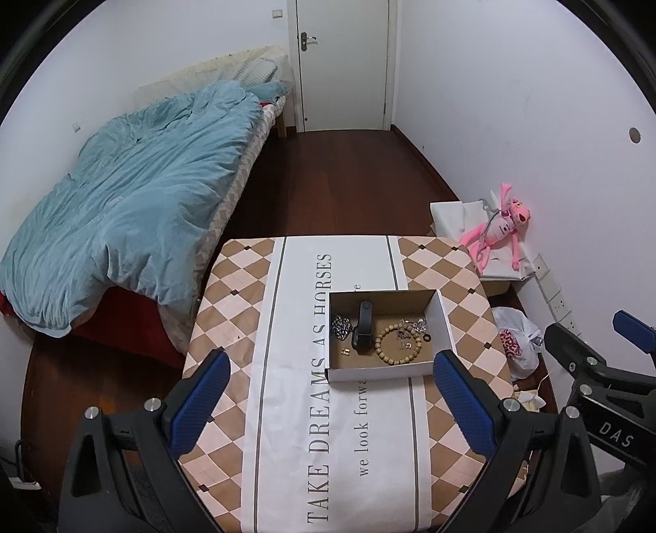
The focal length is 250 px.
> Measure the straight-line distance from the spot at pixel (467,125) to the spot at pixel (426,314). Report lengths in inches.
47.1 in
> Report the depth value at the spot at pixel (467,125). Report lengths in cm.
100.6 cm
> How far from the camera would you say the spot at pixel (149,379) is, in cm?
75.1 cm
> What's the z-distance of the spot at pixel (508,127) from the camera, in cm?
71.3 cm
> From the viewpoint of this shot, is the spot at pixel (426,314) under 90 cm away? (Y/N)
Y
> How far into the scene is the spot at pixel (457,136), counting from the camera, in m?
1.132 m
